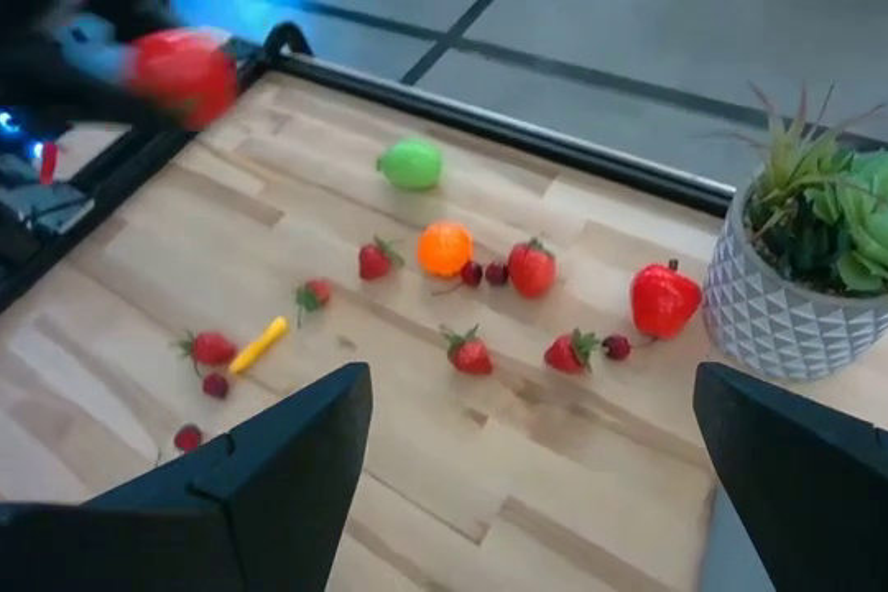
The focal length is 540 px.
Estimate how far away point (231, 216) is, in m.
0.60
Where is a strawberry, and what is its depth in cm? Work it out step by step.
Location: (568, 356)
Edge pixels: (563, 370), (579, 331)
Apparent span = sqrt((579 - 563)^2 + (370 - 331)^2) = 42 px
Physical span: about 3.5 cm
Depth = focal length * physical span / apparent span = 540 * 3.5 / 42 = 45.0 cm
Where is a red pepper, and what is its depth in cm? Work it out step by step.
Location: (666, 293)
Edge pixels: (636, 274), (685, 323)
Apparent span = sqrt((685 - 636)^2 + (323 - 274)^2) = 69 px
Physical span: about 5.6 cm
Depth = focal length * physical span / apparent span = 540 * 5.6 / 69 = 43.8 cm
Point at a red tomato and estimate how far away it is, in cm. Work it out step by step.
Location: (183, 71)
Edge pixels: (162, 103), (208, 37)
Apparent span = sqrt((208 - 162)^2 + (103 - 37)^2) = 80 px
Physical span: about 4.5 cm
Depth = focal length * physical span / apparent span = 540 * 4.5 / 80 = 30.4 cm
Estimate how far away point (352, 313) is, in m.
0.51
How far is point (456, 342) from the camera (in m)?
0.45
